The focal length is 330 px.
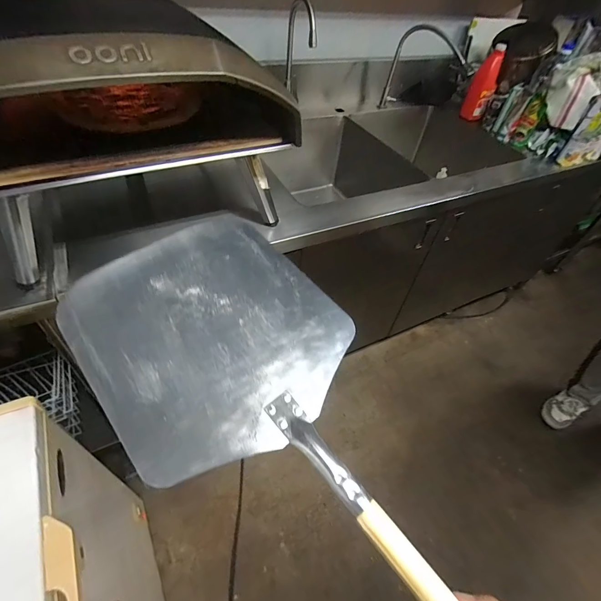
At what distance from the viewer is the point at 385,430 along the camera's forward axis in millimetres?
1341

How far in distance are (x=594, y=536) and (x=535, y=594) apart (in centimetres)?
33.5

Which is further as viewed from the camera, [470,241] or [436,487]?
[470,241]

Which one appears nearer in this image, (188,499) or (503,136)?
(188,499)

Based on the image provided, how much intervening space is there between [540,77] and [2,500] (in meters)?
1.827

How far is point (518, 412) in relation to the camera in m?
1.457

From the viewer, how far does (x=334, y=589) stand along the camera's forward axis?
1040 mm

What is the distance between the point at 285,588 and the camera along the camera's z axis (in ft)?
3.388

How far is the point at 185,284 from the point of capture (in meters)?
0.470

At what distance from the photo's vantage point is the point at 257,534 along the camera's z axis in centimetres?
110.9

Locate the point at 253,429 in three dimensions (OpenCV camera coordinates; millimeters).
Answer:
(-52, 143, 368)

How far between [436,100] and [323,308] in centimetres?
144.1

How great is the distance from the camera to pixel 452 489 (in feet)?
4.034

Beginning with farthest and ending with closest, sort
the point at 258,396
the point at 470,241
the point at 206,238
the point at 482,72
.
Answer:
the point at 470,241, the point at 482,72, the point at 206,238, the point at 258,396

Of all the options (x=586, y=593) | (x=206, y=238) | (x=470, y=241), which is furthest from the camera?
(x=470, y=241)

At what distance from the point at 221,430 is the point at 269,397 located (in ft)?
0.208

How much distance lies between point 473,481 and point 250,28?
71.34 inches

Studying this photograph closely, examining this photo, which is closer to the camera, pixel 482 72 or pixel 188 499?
pixel 188 499

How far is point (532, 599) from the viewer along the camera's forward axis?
1.048m

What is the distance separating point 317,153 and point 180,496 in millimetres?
1391

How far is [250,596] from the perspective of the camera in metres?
1.011

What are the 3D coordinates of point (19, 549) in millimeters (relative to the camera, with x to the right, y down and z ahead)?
(-370, 328, 436)

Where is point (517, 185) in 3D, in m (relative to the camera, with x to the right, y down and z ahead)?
(0.865, -0.457, 1.315)
